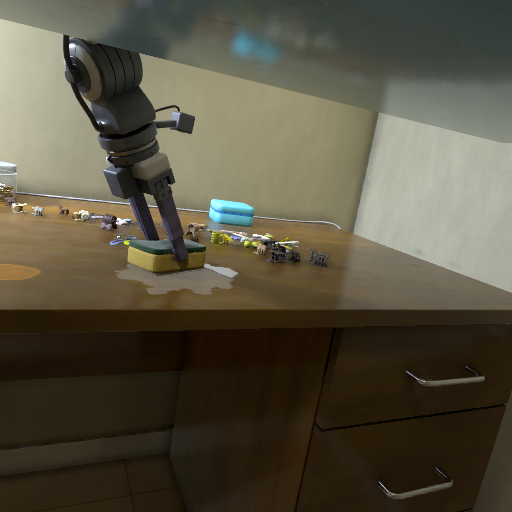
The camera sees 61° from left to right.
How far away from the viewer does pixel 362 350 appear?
617mm

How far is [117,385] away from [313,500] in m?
0.741

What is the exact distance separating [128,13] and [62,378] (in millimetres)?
1210

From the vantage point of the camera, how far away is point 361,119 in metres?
1.315

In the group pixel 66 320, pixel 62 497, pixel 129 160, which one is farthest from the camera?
pixel 62 497

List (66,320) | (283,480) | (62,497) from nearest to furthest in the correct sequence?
(66,320) → (283,480) → (62,497)

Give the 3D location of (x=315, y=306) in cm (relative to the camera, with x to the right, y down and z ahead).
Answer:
(7.5, 6.4, 55.2)

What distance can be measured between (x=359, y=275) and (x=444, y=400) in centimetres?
24.6

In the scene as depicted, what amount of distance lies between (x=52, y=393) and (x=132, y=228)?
60.9 cm

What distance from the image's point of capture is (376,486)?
0.711 meters

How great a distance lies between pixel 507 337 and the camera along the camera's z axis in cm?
74.6

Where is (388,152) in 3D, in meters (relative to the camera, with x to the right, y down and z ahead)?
(0.389, -0.303, 1.285)

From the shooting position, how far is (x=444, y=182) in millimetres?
1095

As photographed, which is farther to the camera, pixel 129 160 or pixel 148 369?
pixel 148 369

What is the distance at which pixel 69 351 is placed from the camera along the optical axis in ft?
3.614

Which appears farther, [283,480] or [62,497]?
[62,497]

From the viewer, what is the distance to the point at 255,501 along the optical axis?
2.613ft

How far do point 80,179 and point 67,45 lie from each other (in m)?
0.650

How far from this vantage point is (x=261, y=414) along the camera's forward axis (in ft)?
2.604

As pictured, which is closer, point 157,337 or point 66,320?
point 66,320

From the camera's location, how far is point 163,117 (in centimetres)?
108.6

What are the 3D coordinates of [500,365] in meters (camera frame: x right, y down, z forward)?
(0.424, 0.190, 0.759)

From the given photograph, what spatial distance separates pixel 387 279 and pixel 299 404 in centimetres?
26.4
